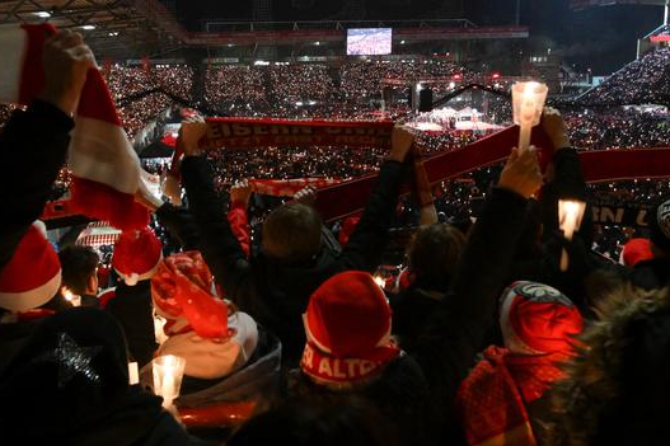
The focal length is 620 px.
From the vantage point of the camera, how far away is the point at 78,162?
2136 mm

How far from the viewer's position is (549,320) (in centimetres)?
217

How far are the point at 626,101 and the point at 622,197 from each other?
2209cm

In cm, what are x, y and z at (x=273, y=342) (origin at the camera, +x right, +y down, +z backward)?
(-27, 51, -270)

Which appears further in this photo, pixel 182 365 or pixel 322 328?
pixel 182 365

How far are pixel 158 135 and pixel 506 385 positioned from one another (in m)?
24.9

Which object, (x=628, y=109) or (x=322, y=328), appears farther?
(x=628, y=109)

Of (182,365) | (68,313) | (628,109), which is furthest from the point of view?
(628,109)

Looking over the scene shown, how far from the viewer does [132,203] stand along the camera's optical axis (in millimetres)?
2217

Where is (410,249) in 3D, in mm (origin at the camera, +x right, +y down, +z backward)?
(343, 122, -2954)

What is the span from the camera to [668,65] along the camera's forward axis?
4007cm

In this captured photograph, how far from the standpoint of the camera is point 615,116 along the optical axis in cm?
2856

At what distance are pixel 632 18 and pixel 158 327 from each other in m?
55.3

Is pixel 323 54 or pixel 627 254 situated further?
pixel 323 54

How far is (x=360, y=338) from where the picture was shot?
186cm

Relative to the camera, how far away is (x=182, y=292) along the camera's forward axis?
96.0 inches

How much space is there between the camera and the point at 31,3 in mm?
14496

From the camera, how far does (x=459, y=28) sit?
131 feet

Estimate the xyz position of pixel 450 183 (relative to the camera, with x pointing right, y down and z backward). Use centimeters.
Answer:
(197, -69, -1091)

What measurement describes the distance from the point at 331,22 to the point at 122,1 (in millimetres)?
24691

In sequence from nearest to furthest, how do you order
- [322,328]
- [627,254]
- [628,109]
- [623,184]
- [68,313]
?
[68,313]
[322,328]
[627,254]
[623,184]
[628,109]

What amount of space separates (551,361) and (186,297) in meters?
1.34

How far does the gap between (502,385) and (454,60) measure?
42810 mm
